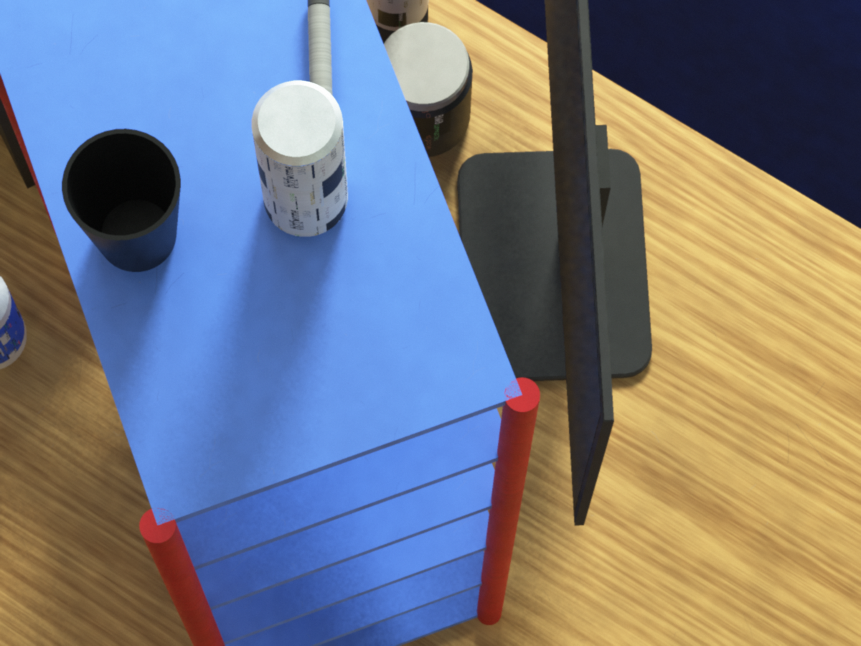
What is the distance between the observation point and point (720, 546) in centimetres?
228.3

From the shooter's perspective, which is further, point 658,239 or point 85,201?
point 658,239

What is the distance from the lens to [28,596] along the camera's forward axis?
226.5 cm

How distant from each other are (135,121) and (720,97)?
4.831 ft

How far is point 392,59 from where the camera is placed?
228.4 centimetres

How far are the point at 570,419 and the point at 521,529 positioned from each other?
181mm

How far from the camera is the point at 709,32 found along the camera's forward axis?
2864mm

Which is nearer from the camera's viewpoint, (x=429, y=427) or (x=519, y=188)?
(x=429, y=427)

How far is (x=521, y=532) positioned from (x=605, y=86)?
0.436m

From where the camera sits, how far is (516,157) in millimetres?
2379

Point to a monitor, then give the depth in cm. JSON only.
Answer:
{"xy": [529, 251], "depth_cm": 235.2}

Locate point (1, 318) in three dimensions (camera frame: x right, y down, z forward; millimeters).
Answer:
(-372, -4, 2225)

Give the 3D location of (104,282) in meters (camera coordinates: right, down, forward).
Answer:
(-0.203, -0.025, 1.597)

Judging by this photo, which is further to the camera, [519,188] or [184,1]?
[519,188]

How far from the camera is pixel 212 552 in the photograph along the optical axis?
1.691 meters

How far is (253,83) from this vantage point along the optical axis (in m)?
1.637

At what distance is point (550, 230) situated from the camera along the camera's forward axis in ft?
7.739

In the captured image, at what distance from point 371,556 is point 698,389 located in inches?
18.36

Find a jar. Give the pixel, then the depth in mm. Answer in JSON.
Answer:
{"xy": [433, 82], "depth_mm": 2278}
